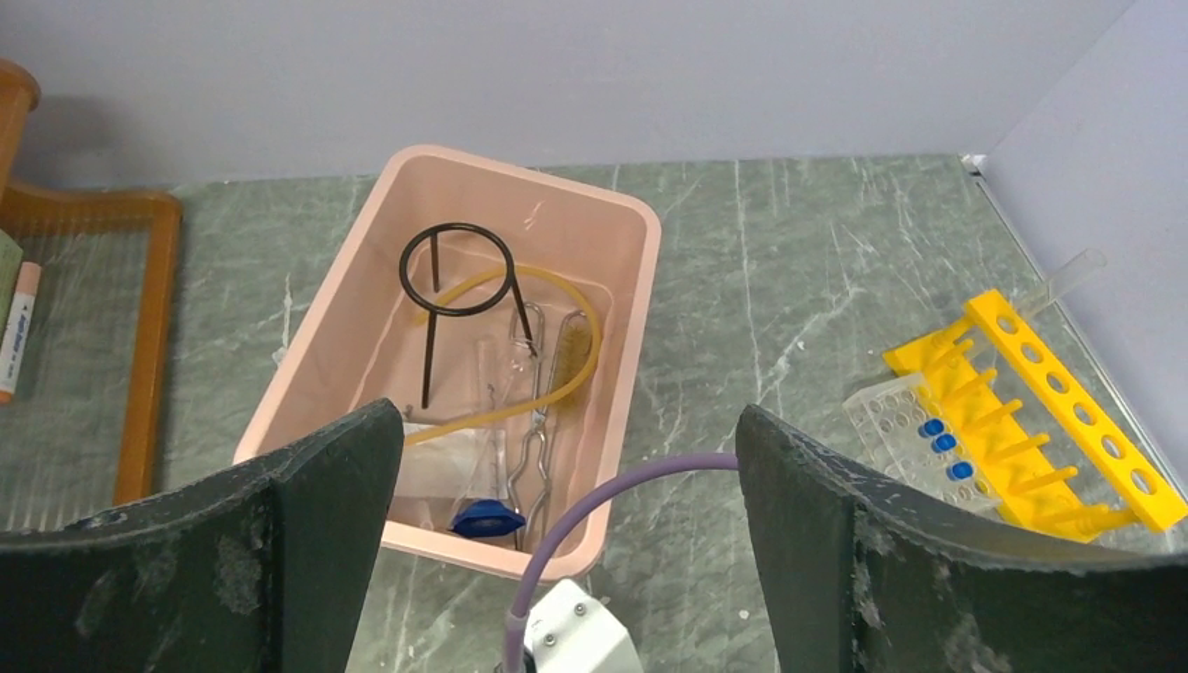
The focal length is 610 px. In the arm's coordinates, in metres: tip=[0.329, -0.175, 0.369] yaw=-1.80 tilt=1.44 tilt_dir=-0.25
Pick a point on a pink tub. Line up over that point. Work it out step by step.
Pink tub: pixel (638, 302)
Where the gripper would land: (503, 609)
Error right in the image ≈ 0.072 m
Error up in the image ≈ 0.183 m
Image right, in the arm's axes = (cos(yaw), sin(yaw)) = (cos(-1.80), sin(-1.80)) = (-0.227, -0.974)
Image up, in the arm's axes = (-sin(yaw), cos(yaw)) = (0.974, -0.227)
Move = error right · image right + error up · image up = 0.072 · (-0.227, -0.974) + 0.183 · (0.974, -0.227) = (0.162, -0.112) m
Goal = tip + move = (0.329, -0.175) + (0.162, -0.112) = (0.491, -0.287) m
Length of the move = √(0.162² + (-0.112)²) = 0.197 m
Lined up before the move (within 0.02 m)? 0.197 ≥ 0.02, so no
